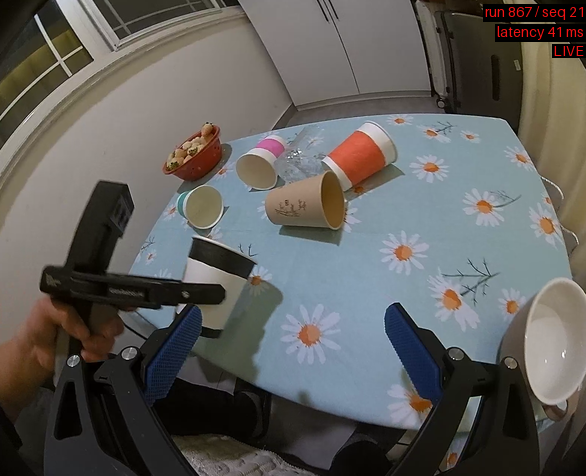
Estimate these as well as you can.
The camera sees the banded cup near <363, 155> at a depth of 0.27 m.
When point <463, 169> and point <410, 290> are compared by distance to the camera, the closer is point <410, 290>.
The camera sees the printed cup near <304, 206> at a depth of 0.26 m.
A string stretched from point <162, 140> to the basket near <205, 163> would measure 0.45 m.
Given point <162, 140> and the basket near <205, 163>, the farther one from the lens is point <162, 140>.
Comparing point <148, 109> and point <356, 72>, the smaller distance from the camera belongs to point <148, 109>.
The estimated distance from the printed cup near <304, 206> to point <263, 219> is 0.11 m.
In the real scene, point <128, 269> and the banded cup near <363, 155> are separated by 0.82 m, point to point.
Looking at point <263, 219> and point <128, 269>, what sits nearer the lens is point <263, 219>.
